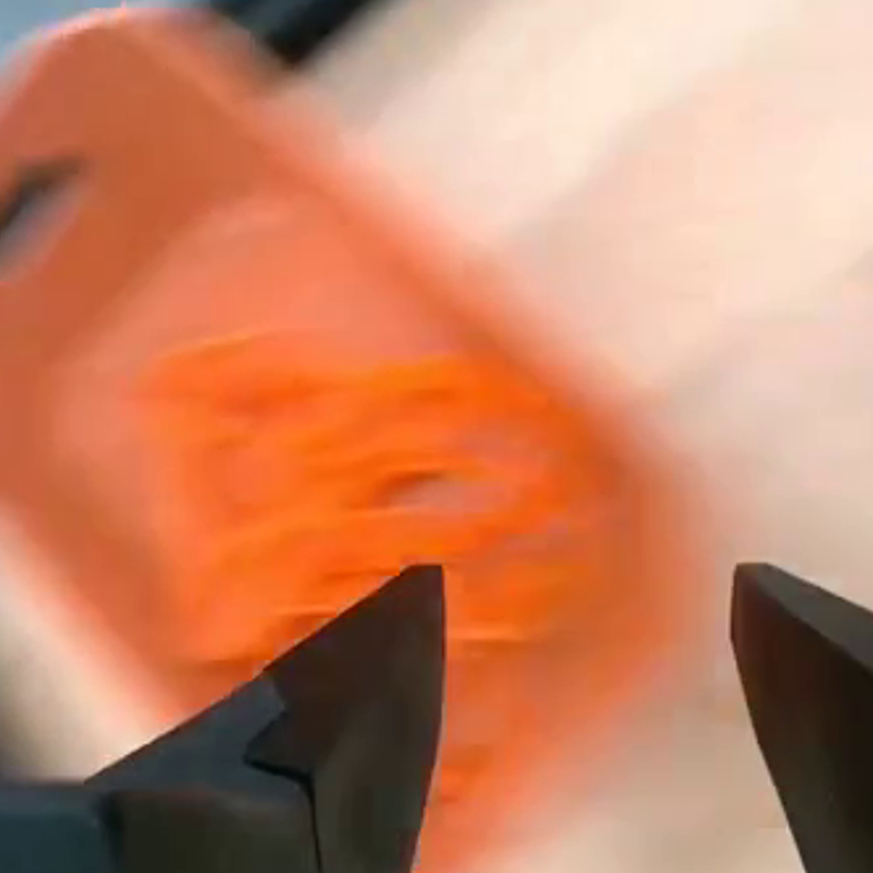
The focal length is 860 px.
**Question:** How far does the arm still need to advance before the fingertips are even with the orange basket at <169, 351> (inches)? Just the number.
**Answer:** 4.0

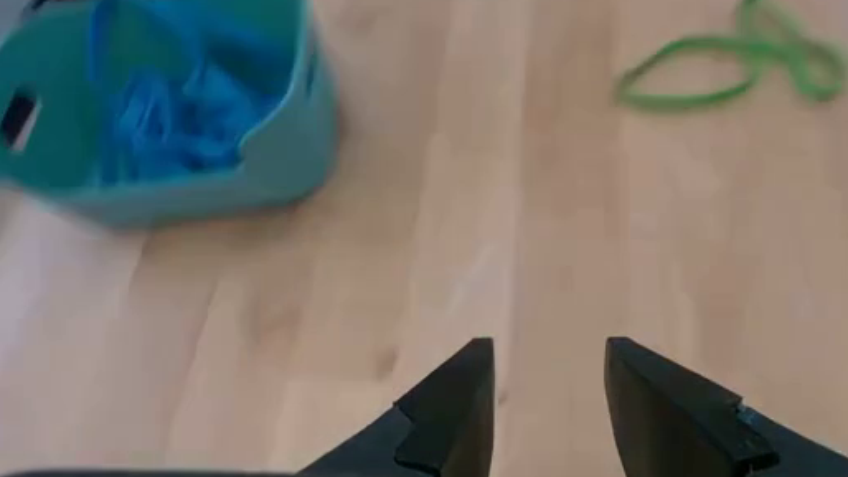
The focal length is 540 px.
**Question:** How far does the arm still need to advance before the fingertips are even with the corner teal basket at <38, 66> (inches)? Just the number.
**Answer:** 7.3

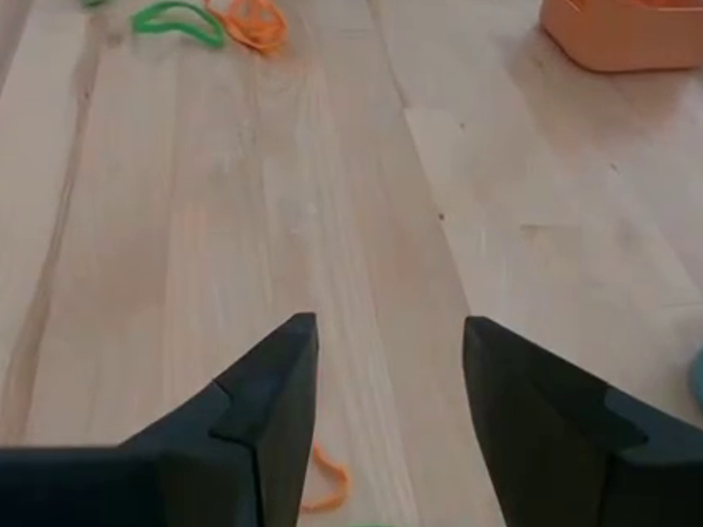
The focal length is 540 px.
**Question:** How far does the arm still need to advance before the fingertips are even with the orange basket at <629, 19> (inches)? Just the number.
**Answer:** 12.3

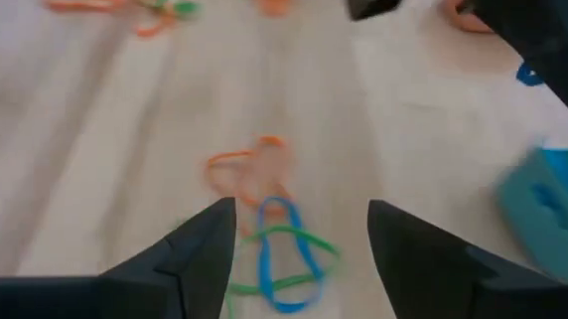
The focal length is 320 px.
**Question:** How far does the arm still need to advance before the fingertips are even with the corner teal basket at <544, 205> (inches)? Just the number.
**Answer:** 3.8

